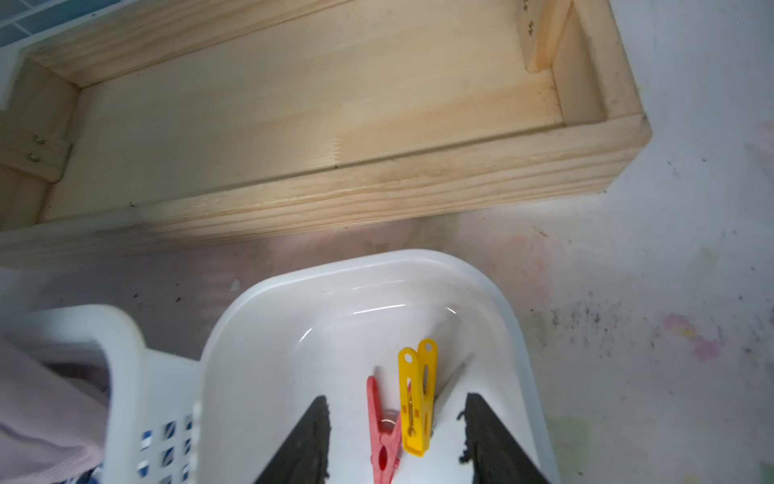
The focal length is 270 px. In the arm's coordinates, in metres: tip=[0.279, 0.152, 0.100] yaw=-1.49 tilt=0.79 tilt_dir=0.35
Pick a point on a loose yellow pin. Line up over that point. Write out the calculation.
Loose yellow pin: pixel (414, 402)
Spot straight below the gripper: (418, 384)
Error right in the image ≈ -0.003 m
Error up in the image ≈ -0.009 m
Image right, in the arm's axes = (cos(yaw), sin(yaw)) = (cos(-1.49), sin(-1.49)) = (0.081, -0.997)
Image up, in the arm's axes = (-sin(yaw), cos(yaw)) = (0.997, 0.081)
Move = error right × image right + error up × image up = -0.003 × (0.081, -0.997) + (-0.009) × (0.997, 0.081) = (-0.009, 0.002) m
Goal = tip + move = (0.279, 0.152) + (-0.009, 0.002) = (0.270, 0.154) m
Length of the move = √((-0.009)² + 0.002²) = 0.009 m
Lined up before the move (within 0.02 m)? 0.009 < 0.02, so yes
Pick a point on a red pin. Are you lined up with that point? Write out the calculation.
Red pin: pixel (382, 437)
Spot straight below the gripper: (418, 384)
Error right in the image ≈ -0.025 m
Error up in the image ≈ -0.030 m
Image right, in the arm's axes = (cos(yaw), sin(yaw)) = (cos(-1.49), sin(-1.49)) = (0.081, -0.997)
Image up, in the arm's axes = (-sin(yaw), cos(yaw)) = (0.997, 0.081)
Move = error right × image right + error up × image up = -0.025 × (0.081, -0.997) + (-0.030) × (0.997, 0.081) = (-0.032, 0.022) m
Goal = tip + move = (0.279, 0.152) + (-0.032, 0.022) = (0.247, 0.174) m
Length of the move = √((-0.032)² + 0.022²) = 0.039 m
Lined up (within 0.02 m)? 0.039 ≥ 0.02, so no
